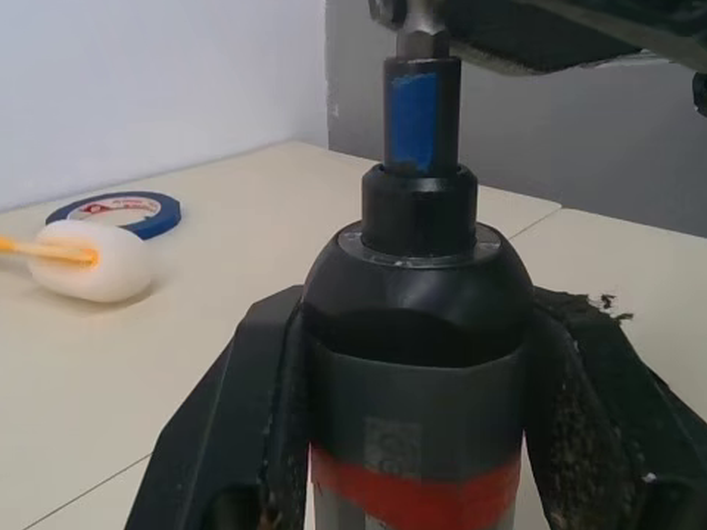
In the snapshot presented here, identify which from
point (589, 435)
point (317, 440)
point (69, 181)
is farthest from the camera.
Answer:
point (69, 181)

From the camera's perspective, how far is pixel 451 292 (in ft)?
0.242

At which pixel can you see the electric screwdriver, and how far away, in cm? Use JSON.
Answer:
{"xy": [417, 383], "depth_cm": 7.5}

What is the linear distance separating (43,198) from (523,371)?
610 millimetres

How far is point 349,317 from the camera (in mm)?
77

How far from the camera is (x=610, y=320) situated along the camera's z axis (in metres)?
0.076

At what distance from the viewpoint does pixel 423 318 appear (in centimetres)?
7.3

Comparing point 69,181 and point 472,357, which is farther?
point 69,181

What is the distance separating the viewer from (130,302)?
0.381 m

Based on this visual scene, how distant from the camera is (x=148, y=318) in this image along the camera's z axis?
0.363 metres

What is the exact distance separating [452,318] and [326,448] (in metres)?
0.029

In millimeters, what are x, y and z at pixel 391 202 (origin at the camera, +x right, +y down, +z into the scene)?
(5, -8, 77)

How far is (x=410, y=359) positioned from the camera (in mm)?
75

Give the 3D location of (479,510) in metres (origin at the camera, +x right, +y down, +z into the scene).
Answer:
(0.018, 0.035, 0.084)

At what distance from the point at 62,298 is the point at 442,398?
0.371 m

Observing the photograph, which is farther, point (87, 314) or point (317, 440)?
point (87, 314)

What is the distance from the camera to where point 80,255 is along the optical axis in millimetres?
359
